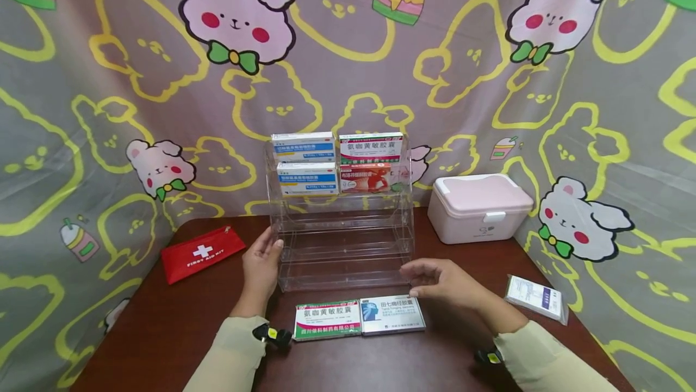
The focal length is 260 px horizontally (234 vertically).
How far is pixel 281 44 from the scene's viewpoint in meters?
0.47

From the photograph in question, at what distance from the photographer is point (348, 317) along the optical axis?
1.782 ft

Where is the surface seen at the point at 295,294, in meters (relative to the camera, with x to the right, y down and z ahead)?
(-0.124, 0.255, 0.600)

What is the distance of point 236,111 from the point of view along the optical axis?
57.3 centimetres

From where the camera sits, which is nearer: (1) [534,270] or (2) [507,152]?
(1) [534,270]

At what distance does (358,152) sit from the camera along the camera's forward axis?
1.820 feet

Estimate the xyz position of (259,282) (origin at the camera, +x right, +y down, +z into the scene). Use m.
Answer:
(-0.169, 0.182, 0.488)

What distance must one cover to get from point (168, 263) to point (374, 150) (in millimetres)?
627

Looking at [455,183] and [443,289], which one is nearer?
[443,289]

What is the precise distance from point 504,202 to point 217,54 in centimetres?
73.4

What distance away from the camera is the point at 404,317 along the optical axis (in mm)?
533

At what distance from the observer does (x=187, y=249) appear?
2.326 feet

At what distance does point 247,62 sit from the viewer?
50.1cm

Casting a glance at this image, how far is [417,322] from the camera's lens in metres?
0.53

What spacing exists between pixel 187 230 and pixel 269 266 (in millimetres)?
498

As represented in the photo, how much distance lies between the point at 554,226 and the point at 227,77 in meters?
0.77

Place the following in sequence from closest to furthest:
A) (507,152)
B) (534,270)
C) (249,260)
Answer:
1. (249,260)
2. (534,270)
3. (507,152)

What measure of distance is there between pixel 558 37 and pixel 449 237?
54.5cm

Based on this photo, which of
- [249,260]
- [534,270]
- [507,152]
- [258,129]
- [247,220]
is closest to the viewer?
[249,260]

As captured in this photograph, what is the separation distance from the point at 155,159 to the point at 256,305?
1.654 feet

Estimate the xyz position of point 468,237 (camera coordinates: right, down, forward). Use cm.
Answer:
(32.5, 12.5, 69.5)

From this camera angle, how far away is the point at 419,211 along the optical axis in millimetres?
855
